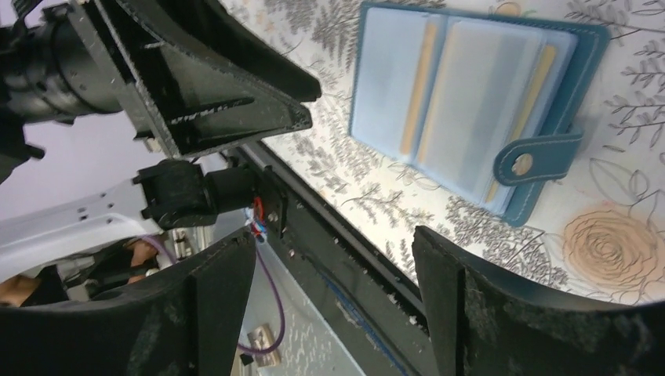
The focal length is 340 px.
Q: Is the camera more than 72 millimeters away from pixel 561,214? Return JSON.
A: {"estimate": true}
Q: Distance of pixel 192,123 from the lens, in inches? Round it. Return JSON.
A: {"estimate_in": 8}
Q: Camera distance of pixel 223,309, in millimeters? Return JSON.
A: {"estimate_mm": 109}
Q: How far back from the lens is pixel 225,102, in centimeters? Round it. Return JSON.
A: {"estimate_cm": 19}
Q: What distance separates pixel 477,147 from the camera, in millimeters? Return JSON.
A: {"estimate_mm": 190}
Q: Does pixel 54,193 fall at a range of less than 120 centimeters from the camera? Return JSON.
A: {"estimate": true}
